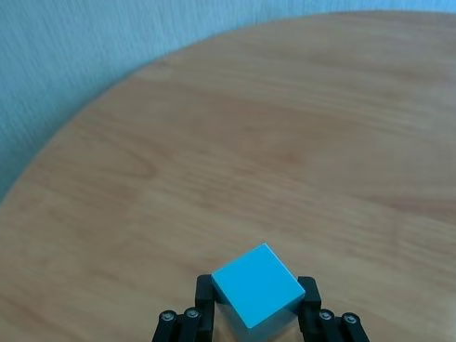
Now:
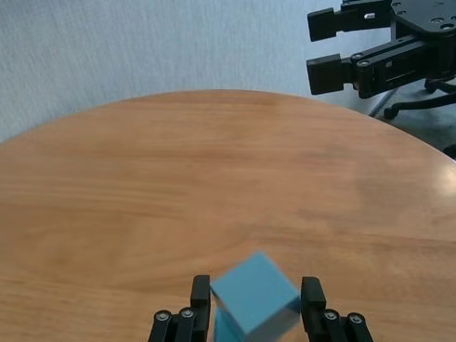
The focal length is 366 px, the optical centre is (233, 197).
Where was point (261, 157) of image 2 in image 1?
out of view
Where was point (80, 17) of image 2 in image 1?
out of view
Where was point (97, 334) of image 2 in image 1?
[352, 241]
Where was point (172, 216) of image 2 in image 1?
[416, 136]
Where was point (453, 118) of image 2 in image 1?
out of view
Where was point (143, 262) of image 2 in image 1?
[391, 178]
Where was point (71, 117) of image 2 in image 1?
[275, 22]
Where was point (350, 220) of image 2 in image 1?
out of view
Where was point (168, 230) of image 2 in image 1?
[415, 151]
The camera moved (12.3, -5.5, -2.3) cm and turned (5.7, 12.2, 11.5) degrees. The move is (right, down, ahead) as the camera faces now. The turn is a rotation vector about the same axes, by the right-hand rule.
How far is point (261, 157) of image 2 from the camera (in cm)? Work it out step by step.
In image 1: out of view, so can't triangulate
Estimated depth ~ 37.7 cm
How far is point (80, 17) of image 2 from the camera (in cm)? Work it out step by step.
In image 1: out of view, so can't triangulate
Estimated depth ~ 43.9 cm
